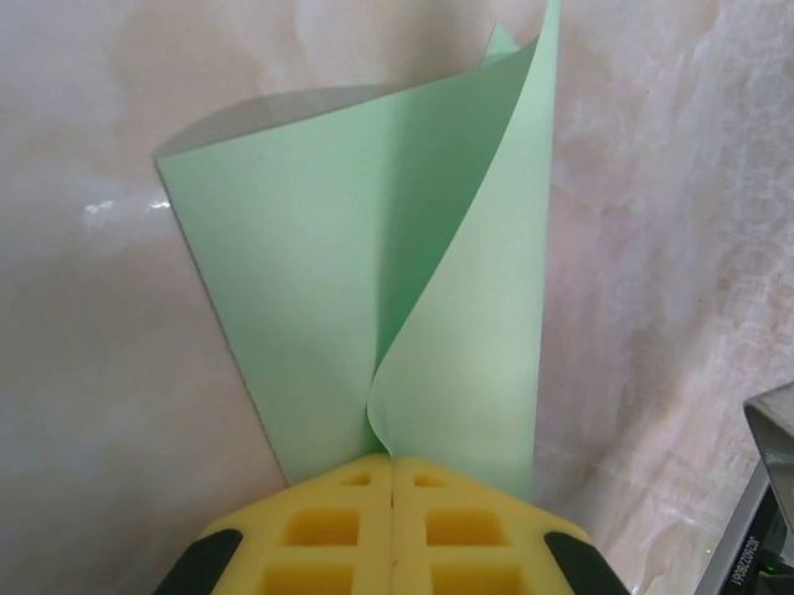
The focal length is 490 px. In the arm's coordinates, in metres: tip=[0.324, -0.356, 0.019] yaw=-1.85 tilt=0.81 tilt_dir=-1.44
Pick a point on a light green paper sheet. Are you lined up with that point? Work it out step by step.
Light green paper sheet: pixel (347, 274)
Where the gripper would land if lowered vertically: (383, 474)
Error right in the image ≈ -0.011 m
Error up in the image ≈ 0.039 m
Image right, in the arm's axes = (cos(yaw), sin(yaw)) = (cos(-1.85), sin(-1.85)) = (-0.276, -0.961)
Image up, in the arm's axes = (-sin(yaw), cos(yaw)) = (0.961, -0.276)
Move = error right × image right + error up × image up = -0.011 × (-0.276, -0.961) + 0.039 × (0.961, -0.276) = (0.041, 0.000) m
Target = tip + move = (0.324, -0.356) + (0.041, 0.000) = (0.365, -0.356) m
Distance to move = √(0.041² + 0.000²) = 0.041 m
Lined up (within 0.02 m)? 0.041 ≥ 0.02, so no
